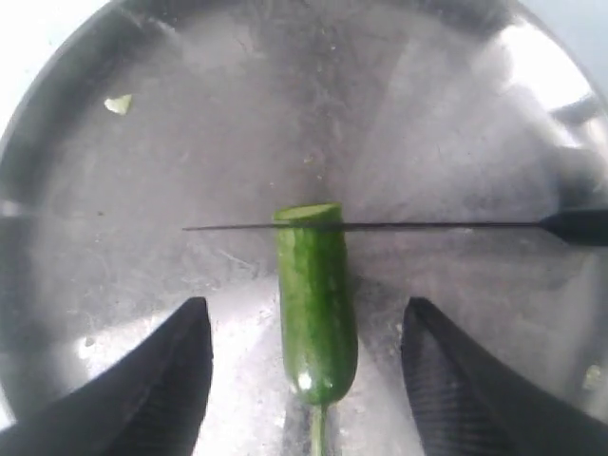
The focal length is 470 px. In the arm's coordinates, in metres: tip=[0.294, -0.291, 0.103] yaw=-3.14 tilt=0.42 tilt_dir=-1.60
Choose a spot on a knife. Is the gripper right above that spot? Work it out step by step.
Knife: pixel (575, 227)
Going straight down, the gripper lands at: (305, 307)
Gap right in the picture ≈ 0.105 m
Gap up in the picture ≈ 0.028 m
Picture right, in the arm's axes = (cos(yaw), sin(yaw)) = (cos(-3.14), sin(-3.14)) = (-1.000, -0.002)
Picture up, in the arm's axes = (-sin(yaw), cos(yaw)) = (0.002, -1.000)
Move = gap right × picture right + gap up × picture up = 0.105 × (-1.000, -0.002) + 0.028 × (0.002, -1.000) = (-0.105, -0.028) m
New position = tip + move = (0.294, -0.291) + (-0.105, -0.028) = (0.189, -0.319) m
Length of the move = √((-0.105)² + (-0.028)²) = 0.109 m
Lined up (within 0.02 m)? 0.109 ≥ 0.02, so no
